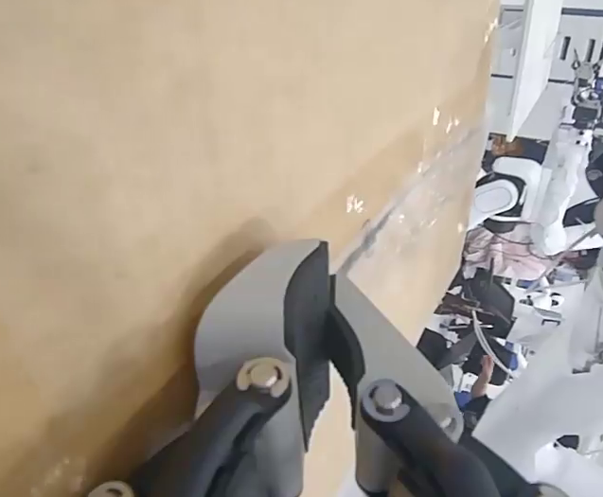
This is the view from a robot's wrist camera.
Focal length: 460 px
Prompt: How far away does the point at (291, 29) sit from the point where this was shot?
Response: 9.7 cm.

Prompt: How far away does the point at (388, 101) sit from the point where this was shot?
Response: 15.7 cm.

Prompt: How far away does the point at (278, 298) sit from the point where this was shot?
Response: 9.9 cm.

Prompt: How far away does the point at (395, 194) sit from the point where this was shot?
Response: 19.2 cm.

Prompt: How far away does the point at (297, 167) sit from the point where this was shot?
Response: 11.7 cm.

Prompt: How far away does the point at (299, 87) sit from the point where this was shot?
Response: 10.7 cm.

